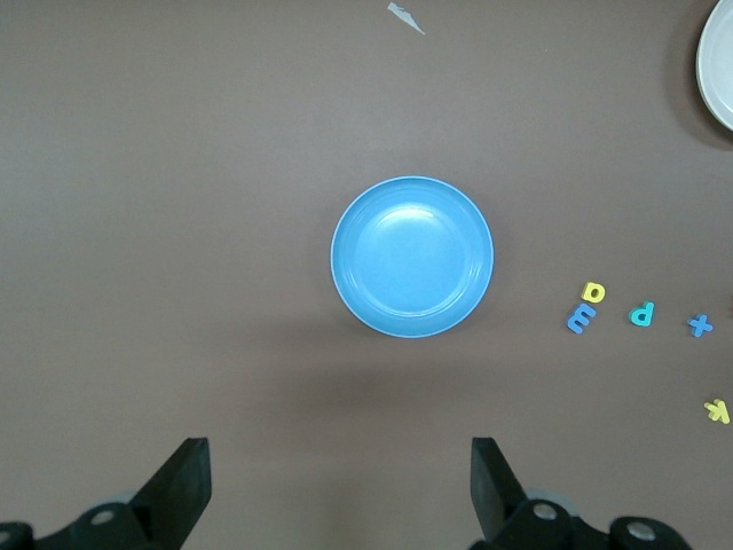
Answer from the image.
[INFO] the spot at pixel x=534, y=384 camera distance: 58cm
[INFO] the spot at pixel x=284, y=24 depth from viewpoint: 53cm
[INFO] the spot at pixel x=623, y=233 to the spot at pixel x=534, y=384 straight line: 22cm
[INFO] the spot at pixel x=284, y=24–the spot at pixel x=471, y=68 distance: 23cm
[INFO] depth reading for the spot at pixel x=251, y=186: 56cm
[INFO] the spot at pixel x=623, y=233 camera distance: 56cm
